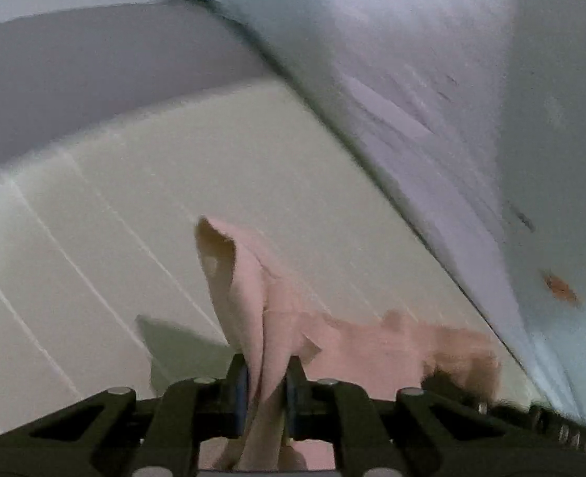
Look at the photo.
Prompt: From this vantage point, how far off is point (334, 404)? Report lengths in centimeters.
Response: 8.9

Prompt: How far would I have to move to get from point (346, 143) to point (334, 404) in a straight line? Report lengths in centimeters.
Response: 39.9

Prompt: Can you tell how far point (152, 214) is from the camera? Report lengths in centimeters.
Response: 26.6

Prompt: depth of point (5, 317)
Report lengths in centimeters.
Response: 16.8

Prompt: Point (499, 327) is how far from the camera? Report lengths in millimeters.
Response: 513

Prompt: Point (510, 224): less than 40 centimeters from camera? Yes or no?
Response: no

